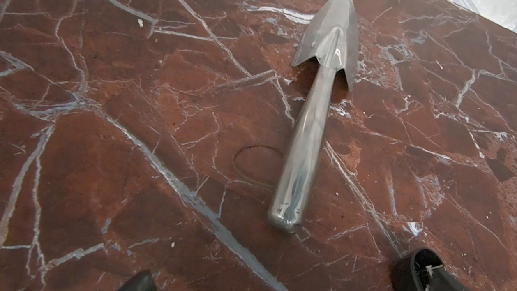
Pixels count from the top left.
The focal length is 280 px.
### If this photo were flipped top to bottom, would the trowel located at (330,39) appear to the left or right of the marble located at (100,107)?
right

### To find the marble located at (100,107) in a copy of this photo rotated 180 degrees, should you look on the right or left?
right

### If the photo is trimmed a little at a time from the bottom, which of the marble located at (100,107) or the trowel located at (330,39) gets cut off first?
the marble

